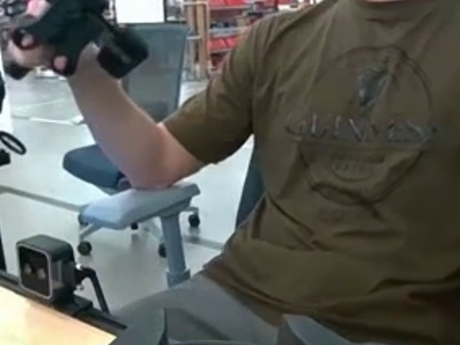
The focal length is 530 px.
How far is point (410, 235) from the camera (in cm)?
56.4
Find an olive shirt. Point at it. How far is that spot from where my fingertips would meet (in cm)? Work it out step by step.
Where the fingertips would meet: pixel (224, 333), depth ≈ 11.0 cm
Olive shirt: pixel (363, 246), depth ≈ 58.8 cm
Ahead = object depth − fingertip depth = 58.8 − 11.0 = 47.8 cm
Right of the fingertips ≈ 20.0 cm
Down from the fingertips ≈ -1.3 cm
Straight-line distance = √(ahead² + right² + down²) = √(47.8² + 20.0² + (-1.3)²) = 51.8 cm
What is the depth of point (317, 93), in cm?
59.3
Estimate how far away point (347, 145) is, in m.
0.582
